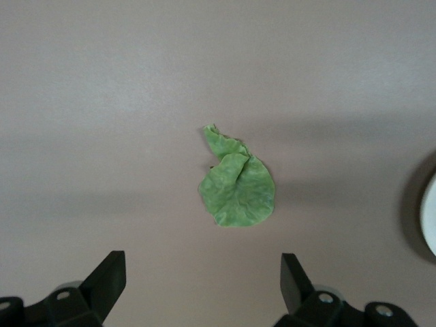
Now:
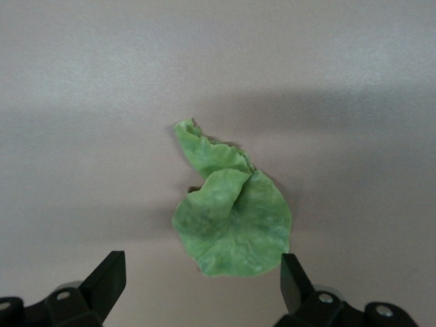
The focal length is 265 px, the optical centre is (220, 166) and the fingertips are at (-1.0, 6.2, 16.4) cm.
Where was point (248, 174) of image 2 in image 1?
[247, 157]
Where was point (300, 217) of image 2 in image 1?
[280, 187]
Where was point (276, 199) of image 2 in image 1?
[264, 173]
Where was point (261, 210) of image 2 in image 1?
[255, 181]
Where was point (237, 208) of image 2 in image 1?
[240, 179]
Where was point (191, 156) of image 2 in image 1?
[213, 146]
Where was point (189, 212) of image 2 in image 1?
[210, 182]
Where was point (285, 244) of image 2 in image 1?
[271, 204]
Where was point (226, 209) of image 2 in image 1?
[234, 178]
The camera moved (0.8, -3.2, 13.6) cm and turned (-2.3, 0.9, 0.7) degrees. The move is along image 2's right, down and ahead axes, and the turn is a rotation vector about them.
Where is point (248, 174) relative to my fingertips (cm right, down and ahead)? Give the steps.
Same point in image 1: (247, 157)
Lens distortion: small
With the camera's turn undone = (247, 157) rotated by (2.3, -0.9, -0.7) degrees = (243, 146)
Parallax in y = 146 - 174 = -28 px
Pixels from centre = 146 - 166 = -20 px
Depth = (focal length * move down - pixels from centre * move ahead) / parallax = (265 * (-3.2) - (-20) * 13.6) / (-28) = (-848 - (-272)) / (-28) = -576 / (-28) = 20.6 cm
Right of the camera = (x - centre x) * depth / focal length = (248 - 220) * 20.6 / 265 = 2.2 cm
Down from the camera = (y - centre y) * depth / focal length = (174 - 166) * 20.6 / 265 = 0.6 cm
Offset = (right, down, depth) - fingertips = (2.2, 0.6, 20.6) - (-1.0, 6.2, 16.4) = (3.2, -5.6, 4.2) cm
Would the fingertips close on that exact spot? no
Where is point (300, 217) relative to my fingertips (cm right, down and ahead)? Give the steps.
Same point in image 1: (280, 187)
Lens distortion: small
With the camera's turn undone = (280, 187) rotated by (2.3, -0.9, -0.7) degrees = (276, 176)
Parallax in y = 176 - 217 = -41 px
Pixels from centre = 176 - 166 = 10 px
Depth = (focal length * move down - pixels from centre * move ahead) / parallax = (265 * (-3.2) - 10 * 13.6) / (-41) = (-848 - 136) / (-41) = -984 / (-41) = 24.0 cm
Right of the camera = (x - centre x) * depth / focal length = (300 - 220) * 24.0 / 265 = 7.2 cm
Down from the camera = (y - centre y) * depth / focal length = (217 - 166) * 24.0 / 265 = 4.6 cm
Offset = (right, down, depth) - fingertips = (7.2, 4.6, 24.0) - (-1.0, 6.2, 16.4) = (8.2, -1.6, 7.6) cm
Would the fingertips close on that exact spot? no
